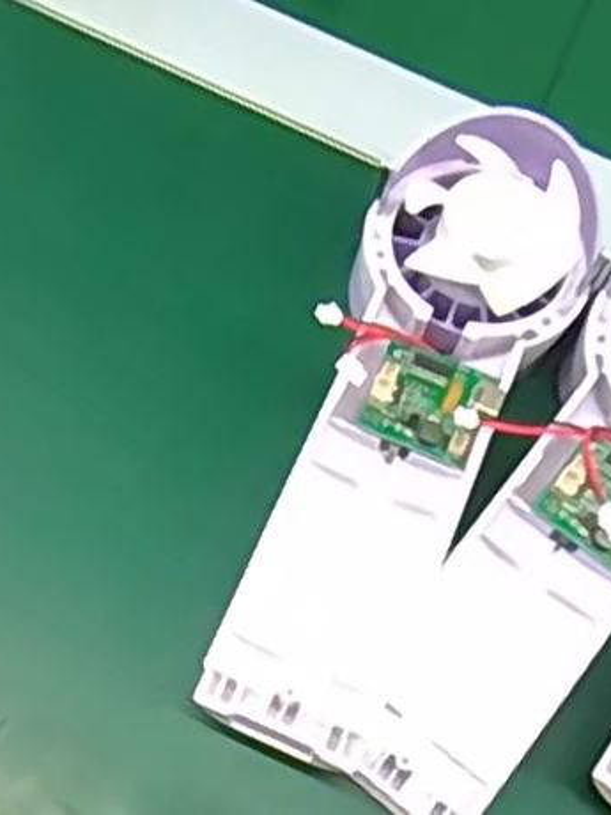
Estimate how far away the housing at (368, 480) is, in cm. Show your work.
Opposite edges: (545, 117), (238, 731)
Actual size ~ 17.7 cm
Apparent size = sqrt((545 - 238)**2 + (731 - 117)**2) = 686 px
Focal length ~ 1160 px
Depth = focal length * actual size / apparent size = 1160 * 17.7 / 686 = 29.9 cm
